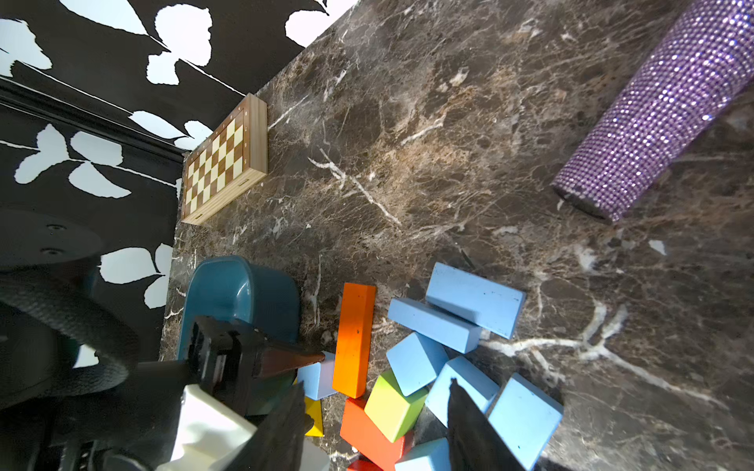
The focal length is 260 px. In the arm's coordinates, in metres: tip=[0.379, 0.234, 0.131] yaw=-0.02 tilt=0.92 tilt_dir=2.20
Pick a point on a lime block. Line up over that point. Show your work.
Lime block: at (394, 407)
Spot straight below the gripper: (480, 352)
Offset right in the picture ≈ -0.052 m
Offset up in the picture ≈ -0.036 m
Picture right, in the arm's axes = (cos(yaw), sin(yaw)) = (cos(-0.02), sin(-0.02)) = (1.000, -0.020)
Picture up, in the arm's axes = (-sin(yaw), cos(yaw)) = (0.020, 1.000)
Move = offset right * picture right + offset up * picture up = -0.052 * (1.000, -0.020) + (-0.036) * (0.020, 1.000) = (-0.053, -0.035) m
New position = tip + move = (0.379, 0.234) + (-0.053, -0.035) = (0.326, 0.199) m
Length of the move = sqrt((-0.053)^2 + (-0.035)^2) = 0.064 m
Lined up before moving (within 0.02 m)? 0.064 >= 0.02, so no
